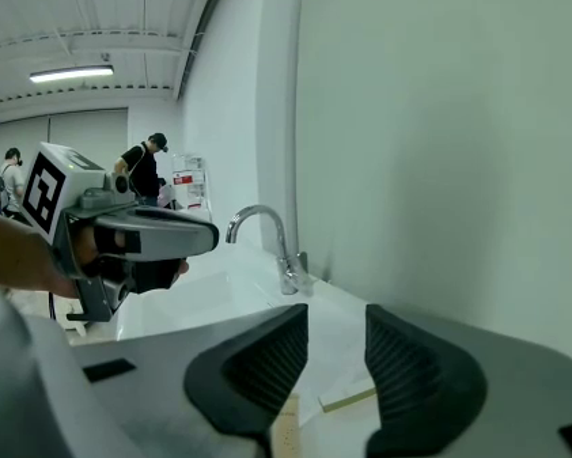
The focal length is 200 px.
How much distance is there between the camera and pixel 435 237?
15.19 inches

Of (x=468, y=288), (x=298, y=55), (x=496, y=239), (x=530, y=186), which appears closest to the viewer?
(x=530, y=186)

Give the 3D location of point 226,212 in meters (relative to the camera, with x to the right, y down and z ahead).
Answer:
(-0.358, -0.092, 1.256)

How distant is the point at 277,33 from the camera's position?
1.999 ft

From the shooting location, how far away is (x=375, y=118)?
0.447 m

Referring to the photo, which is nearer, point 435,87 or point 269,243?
point 435,87

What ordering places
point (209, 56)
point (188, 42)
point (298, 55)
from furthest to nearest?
point (188, 42)
point (209, 56)
point (298, 55)

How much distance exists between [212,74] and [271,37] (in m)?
0.902

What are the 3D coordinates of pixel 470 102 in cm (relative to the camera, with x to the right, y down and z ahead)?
(35.1, -24.4, 24.7)

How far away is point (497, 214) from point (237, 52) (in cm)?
120.7

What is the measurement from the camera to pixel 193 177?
5.229 ft

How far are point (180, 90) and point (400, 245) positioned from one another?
4.275 m

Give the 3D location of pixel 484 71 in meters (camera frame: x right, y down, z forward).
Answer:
(0.364, -0.299, 0.201)

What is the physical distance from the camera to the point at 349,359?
0.366 m

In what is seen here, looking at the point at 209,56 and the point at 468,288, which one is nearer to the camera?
the point at 468,288

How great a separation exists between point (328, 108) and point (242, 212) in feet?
1.400

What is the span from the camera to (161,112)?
348.8 centimetres

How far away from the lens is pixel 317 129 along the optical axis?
0.642 meters

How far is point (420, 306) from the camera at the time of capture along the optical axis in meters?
0.453

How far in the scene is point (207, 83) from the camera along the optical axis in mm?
1432

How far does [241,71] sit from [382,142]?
74.4cm

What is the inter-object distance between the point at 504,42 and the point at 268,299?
840 millimetres
